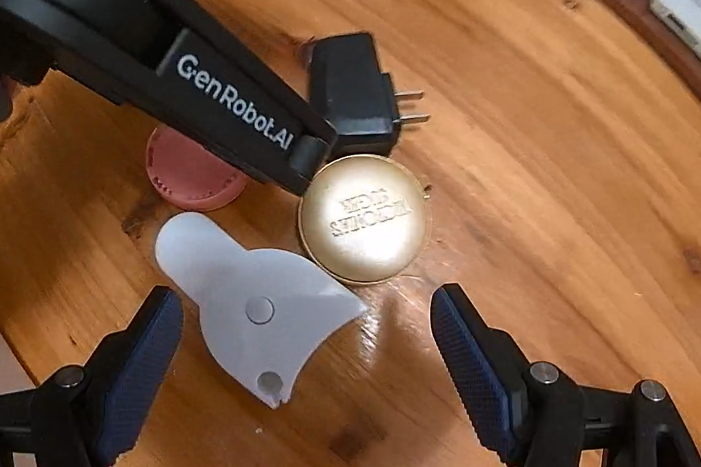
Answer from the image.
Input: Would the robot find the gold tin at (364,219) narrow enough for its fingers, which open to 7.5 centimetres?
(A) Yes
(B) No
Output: A
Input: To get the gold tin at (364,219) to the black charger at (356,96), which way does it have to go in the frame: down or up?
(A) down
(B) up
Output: B
